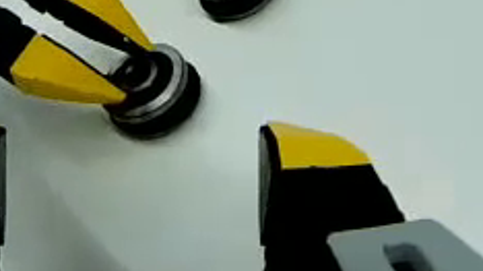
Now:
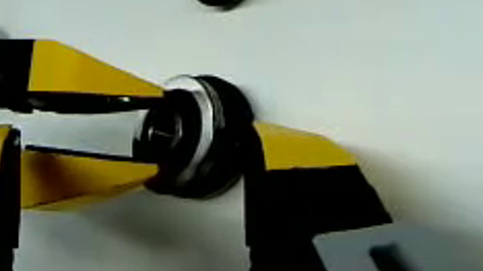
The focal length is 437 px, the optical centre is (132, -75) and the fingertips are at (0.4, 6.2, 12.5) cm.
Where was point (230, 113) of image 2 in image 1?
[188, 88]
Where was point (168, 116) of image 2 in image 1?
[145, 66]
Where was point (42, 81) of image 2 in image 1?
out of view
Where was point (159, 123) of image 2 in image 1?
[137, 67]
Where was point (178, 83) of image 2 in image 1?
[164, 49]
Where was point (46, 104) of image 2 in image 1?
[64, 19]
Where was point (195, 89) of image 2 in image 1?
[174, 59]
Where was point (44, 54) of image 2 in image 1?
out of view
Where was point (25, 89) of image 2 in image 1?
out of view
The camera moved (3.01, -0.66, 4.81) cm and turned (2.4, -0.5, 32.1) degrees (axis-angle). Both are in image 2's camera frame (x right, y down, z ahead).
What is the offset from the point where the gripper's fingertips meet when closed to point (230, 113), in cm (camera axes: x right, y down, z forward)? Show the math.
Same point in image 1: (188, 88)
Lens distortion: too large to triangulate
Depth ~ 12.3 cm
Right of the camera ~ 3.0 cm
Down from the camera ~ 5.8 cm
Offset = (right, down, depth) - fingertips = (3.0, 5.8, 12.3) - (0.4, 6.2, 12.5) = (2.6, -0.4, -0.2) cm
Between the fingers? maybe
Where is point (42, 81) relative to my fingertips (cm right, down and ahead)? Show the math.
Same point in image 1: out of view, so can't triangulate
Depth ~ 13.8 cm
Right of the camera ~ -3.0 cm
Down from the camera ~ 5.2 cm
Offset = (right, down, depth) - fingertips = (-3.0, 5.2, 13.8) - (0.4, 6.2, 12.5) = (-3.4, -1.0, 1.3) cm
Between the fingers? maybe
